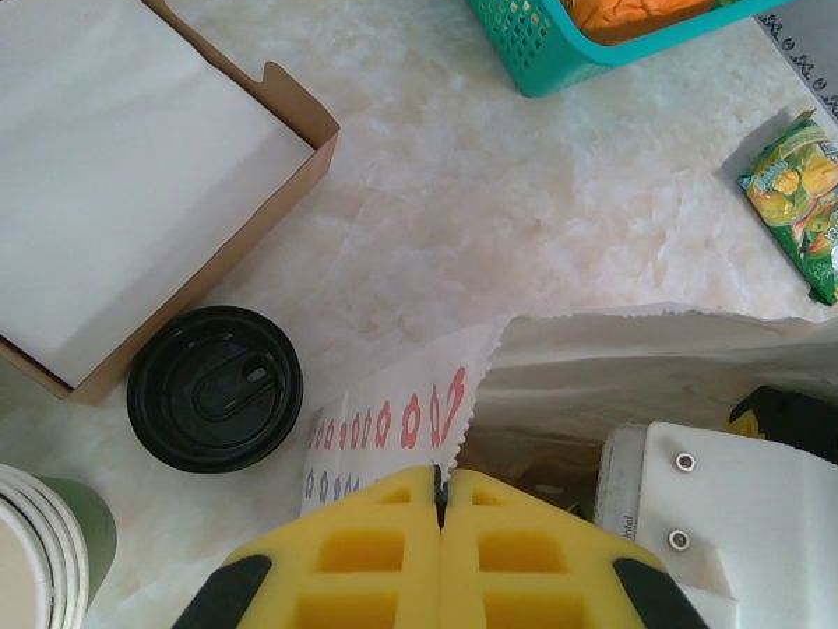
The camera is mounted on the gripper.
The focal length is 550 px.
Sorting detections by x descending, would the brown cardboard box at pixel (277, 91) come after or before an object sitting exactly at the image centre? after
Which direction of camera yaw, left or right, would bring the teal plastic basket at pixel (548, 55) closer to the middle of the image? right
